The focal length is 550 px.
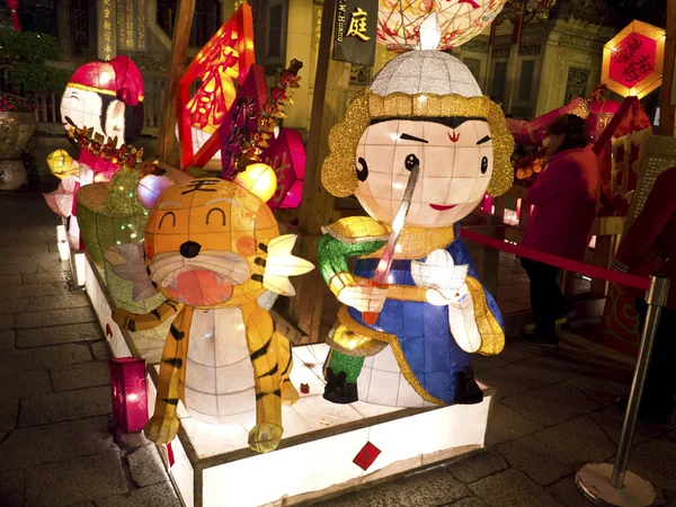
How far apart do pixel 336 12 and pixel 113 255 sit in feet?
6.09

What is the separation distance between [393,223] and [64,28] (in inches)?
613

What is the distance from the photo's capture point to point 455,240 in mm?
2662

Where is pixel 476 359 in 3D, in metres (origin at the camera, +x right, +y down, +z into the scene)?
(1.11, 0.86, 4.48)

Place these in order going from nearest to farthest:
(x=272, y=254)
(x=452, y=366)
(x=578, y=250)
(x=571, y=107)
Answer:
(x=272, y=254) → (x=452, y=366) → (x=578, y=250) → (x=571, y=107)

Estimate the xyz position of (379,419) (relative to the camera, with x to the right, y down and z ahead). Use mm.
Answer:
(192, 776, 2588)

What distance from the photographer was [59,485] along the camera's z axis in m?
2.71

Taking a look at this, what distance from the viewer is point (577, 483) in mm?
2920

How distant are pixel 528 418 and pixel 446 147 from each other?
2.13 meters

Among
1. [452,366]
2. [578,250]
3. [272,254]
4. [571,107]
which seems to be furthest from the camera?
[571,107]

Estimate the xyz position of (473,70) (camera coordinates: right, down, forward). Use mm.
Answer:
(3736, -5038, 15250)

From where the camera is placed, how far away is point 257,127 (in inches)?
140

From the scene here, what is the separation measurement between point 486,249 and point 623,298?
126cm

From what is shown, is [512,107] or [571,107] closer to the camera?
[571,107]

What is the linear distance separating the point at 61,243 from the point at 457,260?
5.45 meters

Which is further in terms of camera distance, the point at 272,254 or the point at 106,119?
the point at 106,119

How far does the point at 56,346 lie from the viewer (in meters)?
4.27

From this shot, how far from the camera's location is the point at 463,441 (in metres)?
2.97

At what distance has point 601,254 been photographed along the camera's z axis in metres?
5.50

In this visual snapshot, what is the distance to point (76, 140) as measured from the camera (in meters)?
4.46

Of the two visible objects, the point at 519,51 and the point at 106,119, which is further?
the point at 519,51

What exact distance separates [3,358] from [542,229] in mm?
4325

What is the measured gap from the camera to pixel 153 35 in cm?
1362
